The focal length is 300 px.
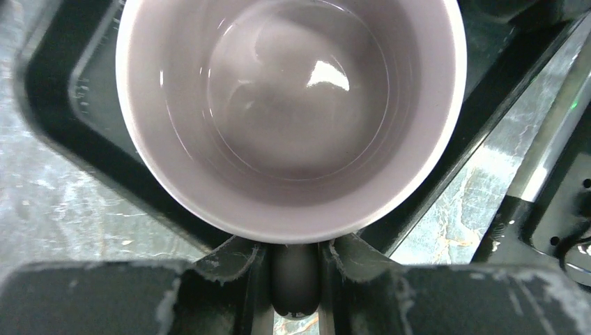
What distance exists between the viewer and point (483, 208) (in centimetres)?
19.8

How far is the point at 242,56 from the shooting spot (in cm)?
14.0

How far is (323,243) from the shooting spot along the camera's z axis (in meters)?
0.094

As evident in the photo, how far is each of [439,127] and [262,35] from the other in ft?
0.316

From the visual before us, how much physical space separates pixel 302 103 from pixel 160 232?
0.451ft

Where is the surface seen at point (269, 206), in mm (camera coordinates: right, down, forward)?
(-10, 12, 97)

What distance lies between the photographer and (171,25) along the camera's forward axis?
94 millimetres

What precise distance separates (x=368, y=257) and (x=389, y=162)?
3.2 cm

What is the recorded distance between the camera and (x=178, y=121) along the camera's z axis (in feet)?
0.340

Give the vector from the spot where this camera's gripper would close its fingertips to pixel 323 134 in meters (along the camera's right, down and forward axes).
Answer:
(0.013, -0.035, -0.004)

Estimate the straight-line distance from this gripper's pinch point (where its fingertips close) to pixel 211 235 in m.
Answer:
0.070

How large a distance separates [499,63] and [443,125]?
14.1 centimetres

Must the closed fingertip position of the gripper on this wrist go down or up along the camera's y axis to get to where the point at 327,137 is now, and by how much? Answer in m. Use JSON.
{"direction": "up", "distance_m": 0.034}

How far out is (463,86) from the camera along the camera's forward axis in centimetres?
7.8

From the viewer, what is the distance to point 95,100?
7.68 inches

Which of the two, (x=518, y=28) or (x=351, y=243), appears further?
(x=518, y=28)

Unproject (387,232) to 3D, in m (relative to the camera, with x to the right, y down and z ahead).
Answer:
(0.054, 0.040, 0.186)

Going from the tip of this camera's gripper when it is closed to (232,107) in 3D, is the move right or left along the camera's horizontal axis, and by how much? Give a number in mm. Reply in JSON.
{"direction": "left", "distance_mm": 30}

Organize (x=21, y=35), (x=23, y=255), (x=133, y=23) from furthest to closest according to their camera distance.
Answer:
1. (x=23, y=255)
2. (x=21, y=35)
3. (x=133, y=23)

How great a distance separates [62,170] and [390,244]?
0.222 metres

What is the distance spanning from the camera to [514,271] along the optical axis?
34mm

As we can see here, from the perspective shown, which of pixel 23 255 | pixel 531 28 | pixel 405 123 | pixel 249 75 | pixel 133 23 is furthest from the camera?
pixel 23 255

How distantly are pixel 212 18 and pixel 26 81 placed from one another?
0.136 m

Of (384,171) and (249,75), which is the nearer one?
(384,171)

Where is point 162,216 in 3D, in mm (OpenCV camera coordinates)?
(-83, 28, 180)

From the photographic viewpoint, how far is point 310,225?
3.49 inches

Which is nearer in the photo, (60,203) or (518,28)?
(518,28)
